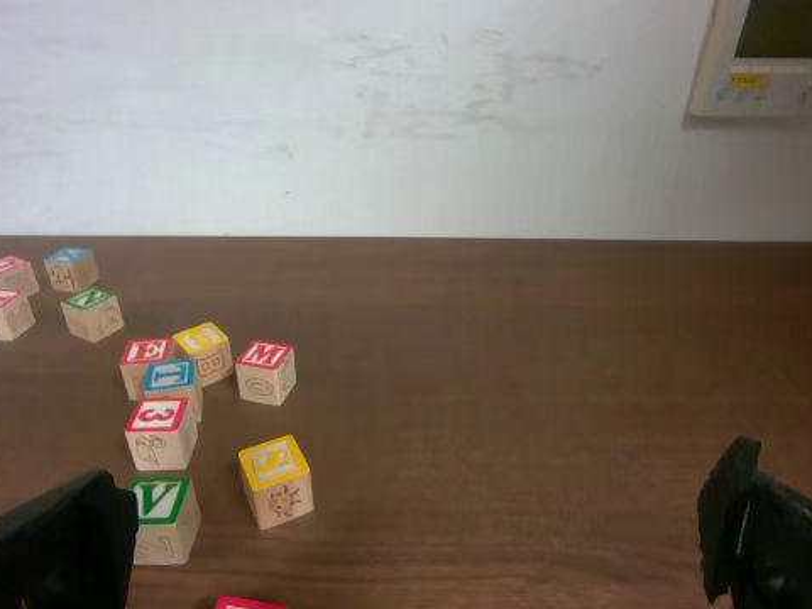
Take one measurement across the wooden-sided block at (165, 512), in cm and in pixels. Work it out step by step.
Real size ≈ 4.1 cm
Endpoints: (164, 478), (168, 564)
Size in the image = sqrt((168 - 164)^2 + (564 - 478)^2) = 86 px
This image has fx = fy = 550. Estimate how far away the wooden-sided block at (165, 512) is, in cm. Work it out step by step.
Distance = focal length * real size / size in the image = 550 * 4.1 / 86 = 26.2 cm
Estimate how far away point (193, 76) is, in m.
0.54
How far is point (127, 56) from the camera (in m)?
0.53
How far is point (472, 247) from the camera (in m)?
0.61
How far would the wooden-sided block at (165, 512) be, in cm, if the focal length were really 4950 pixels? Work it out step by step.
Distance = focal length * real size / size in the image = 4950 * 4.1 / 86 = 236.0 cm
